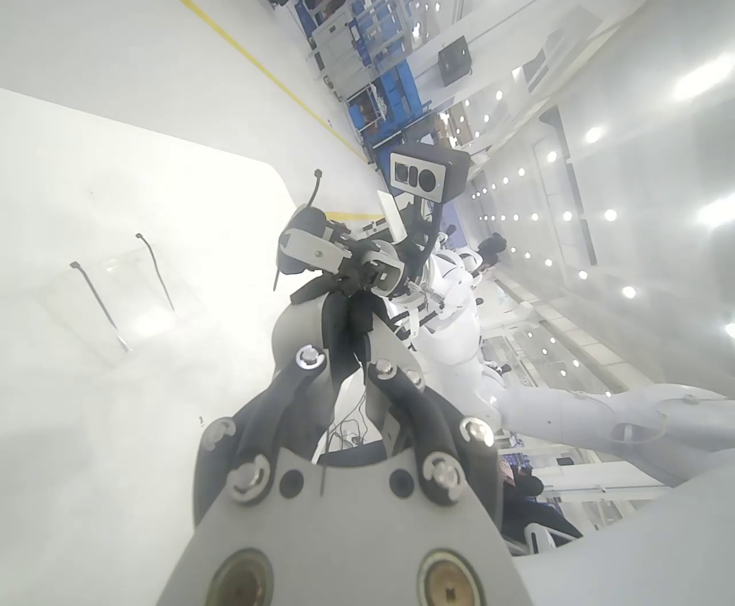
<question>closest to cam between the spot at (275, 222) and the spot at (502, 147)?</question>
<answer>the spot at (275, 222)</answer>
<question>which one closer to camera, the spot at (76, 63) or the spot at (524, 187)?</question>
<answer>the spot at (76, 63)</answer>
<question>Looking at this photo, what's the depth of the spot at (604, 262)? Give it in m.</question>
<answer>about 4.65 metres</answer>
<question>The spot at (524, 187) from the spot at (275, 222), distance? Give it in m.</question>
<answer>about 7.22 metres</answer>
